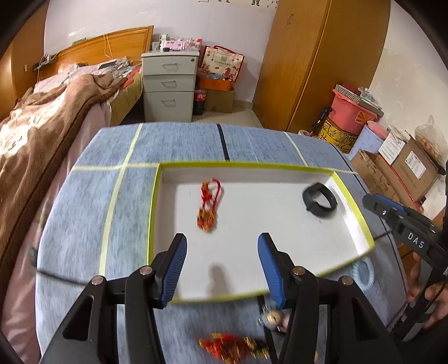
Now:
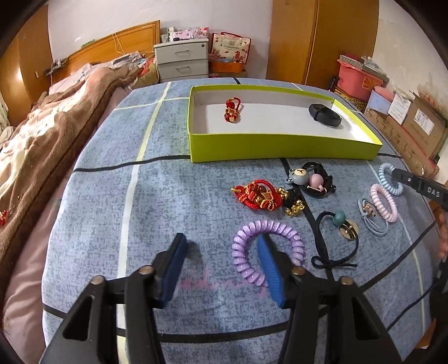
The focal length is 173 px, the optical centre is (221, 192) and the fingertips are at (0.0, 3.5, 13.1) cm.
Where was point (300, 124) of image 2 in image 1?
[288, 222]
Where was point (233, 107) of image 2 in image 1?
[210, 201]
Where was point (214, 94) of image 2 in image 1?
[188, 172]
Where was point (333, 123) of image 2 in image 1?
[327, 215]
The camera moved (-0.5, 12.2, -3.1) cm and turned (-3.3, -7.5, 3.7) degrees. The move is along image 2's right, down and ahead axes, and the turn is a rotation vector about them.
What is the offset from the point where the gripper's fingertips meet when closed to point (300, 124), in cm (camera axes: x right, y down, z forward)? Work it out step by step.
Match in image 1: (288, 222)
Lens distortion: too large to triangulate
Depth ≈ 22.3 cm
Right of the camera ≈ 11.7 cm
Down from the camera ≈ -10.2 cm
Offset = (right, down, depth) - fingertips = (11.7, -10.2, 22.3) - (0.0, 3.5, 13.1) = (11.7, -13.7, 9.2) cm
Would the fingertips close on that exact spot? no
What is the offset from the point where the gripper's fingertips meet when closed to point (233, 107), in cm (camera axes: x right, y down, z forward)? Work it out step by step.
Match in image 1: (210, 201)
Lens distortion: too large to triangulate
Depth ≈ 23.2 cm
Right of the camera ≈ 1.8 cm
Down from the camera ≈ -12.6 cm
Offset = (right, down, depth) - fingertips = (1.8, -12.6, 23.2) - (0.0, 3.5, 13.1) = (1.8, -16.1, 10.1) cm
Would the fingertips close on that exact spot? no
